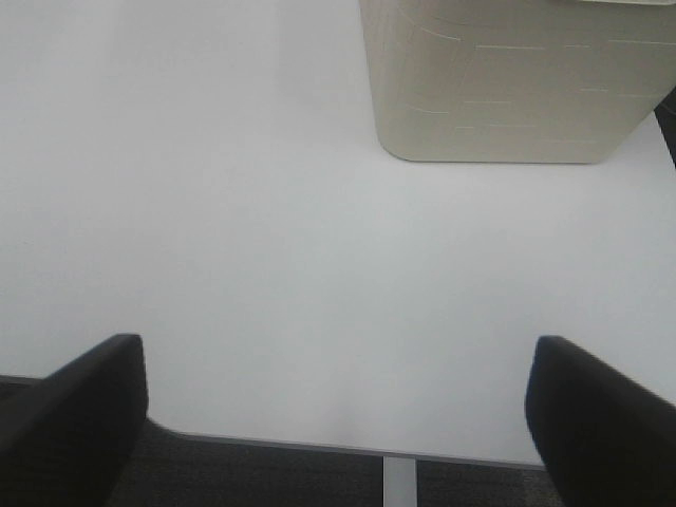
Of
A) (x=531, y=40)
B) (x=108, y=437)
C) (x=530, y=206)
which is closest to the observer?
(x=108, y=437)

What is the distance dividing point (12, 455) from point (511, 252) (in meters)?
0.35

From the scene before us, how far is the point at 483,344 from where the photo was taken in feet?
1.09

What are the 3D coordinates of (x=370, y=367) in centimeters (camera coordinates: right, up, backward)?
(1.9, -7.9, -31.6)

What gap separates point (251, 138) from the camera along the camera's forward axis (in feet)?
1.37

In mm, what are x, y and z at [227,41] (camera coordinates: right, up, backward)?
(-100, 175, -481)

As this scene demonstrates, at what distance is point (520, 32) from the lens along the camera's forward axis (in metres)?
0.29

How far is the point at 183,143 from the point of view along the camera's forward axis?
16.04 inches

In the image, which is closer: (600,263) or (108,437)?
(108,437)

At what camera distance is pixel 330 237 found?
0.37 meters

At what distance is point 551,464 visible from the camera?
110mm

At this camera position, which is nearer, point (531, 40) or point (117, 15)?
point (531, 40)

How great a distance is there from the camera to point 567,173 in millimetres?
426

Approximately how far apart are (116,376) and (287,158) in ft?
1.04

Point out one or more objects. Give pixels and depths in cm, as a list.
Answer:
- beige basket (507,86): 32.8 cm

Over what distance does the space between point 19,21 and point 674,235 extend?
0.57 m

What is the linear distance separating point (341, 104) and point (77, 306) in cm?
25.8

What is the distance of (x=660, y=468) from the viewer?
3.03 inches
